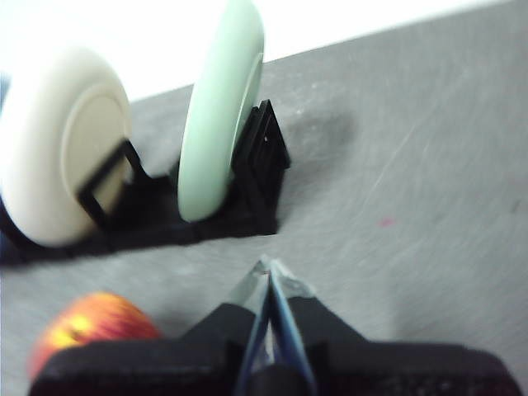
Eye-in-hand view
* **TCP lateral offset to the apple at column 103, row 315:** Left 10.0 cm
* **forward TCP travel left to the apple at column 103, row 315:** 6.8 cm
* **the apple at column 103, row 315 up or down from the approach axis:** Down
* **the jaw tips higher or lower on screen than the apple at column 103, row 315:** Higher
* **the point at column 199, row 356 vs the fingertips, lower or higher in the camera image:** Lower
